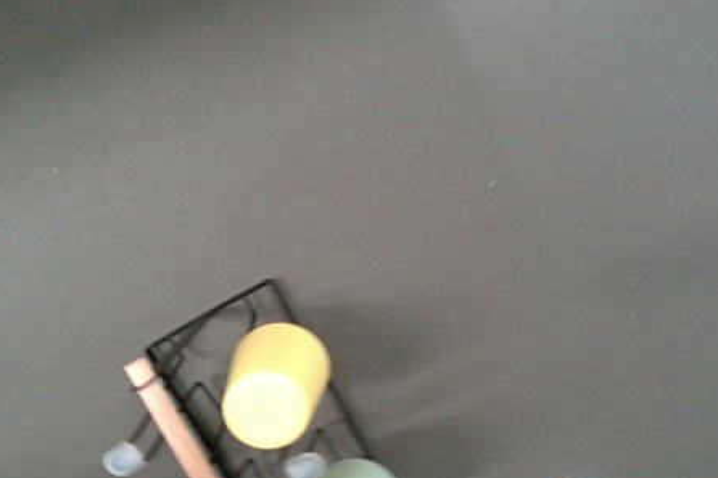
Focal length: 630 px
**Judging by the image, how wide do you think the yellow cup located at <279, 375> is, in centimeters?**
about 7 cm

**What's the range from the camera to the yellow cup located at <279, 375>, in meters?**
about 0.41 m

